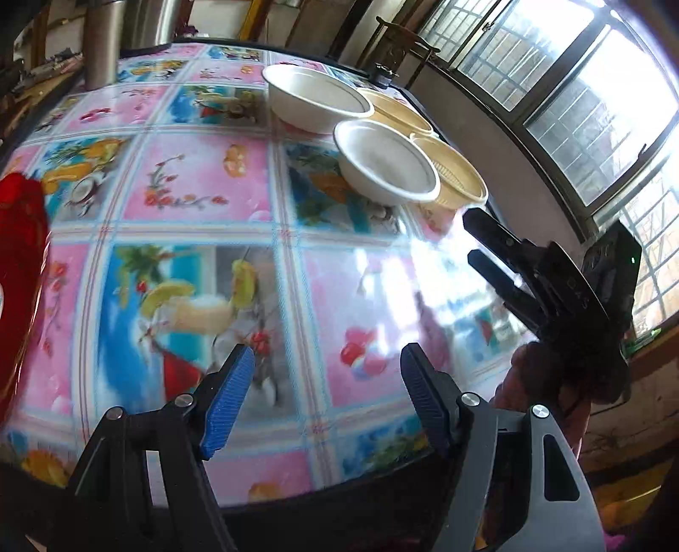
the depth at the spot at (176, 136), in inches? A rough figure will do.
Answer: 8 in
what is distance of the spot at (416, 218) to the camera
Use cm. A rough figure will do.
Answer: 29 cm
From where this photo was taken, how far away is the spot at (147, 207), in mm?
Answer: 165 mm
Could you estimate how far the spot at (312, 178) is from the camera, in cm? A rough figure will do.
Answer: 25 cm
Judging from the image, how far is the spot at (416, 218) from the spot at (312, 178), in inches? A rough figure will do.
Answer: 5 in
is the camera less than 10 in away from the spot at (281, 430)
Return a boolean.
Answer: true
